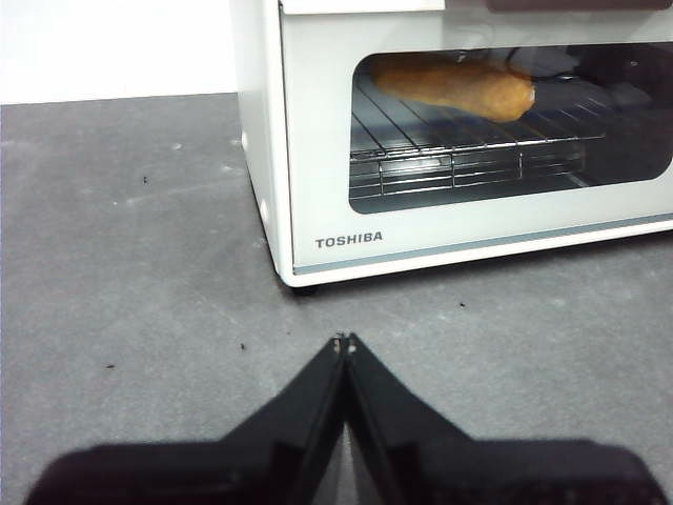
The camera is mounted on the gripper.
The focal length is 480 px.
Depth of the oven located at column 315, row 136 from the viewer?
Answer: 24.1 cm
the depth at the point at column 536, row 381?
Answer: 26.6 cm
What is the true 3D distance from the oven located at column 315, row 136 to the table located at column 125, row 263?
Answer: 19.4 cm
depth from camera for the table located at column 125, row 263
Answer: 35.1 cm
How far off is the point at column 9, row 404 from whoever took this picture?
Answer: 24.9 cm
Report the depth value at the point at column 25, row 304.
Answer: 31.3 cm
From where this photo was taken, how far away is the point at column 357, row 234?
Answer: 28.3 cm
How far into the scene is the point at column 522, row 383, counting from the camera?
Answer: 26.5 cm
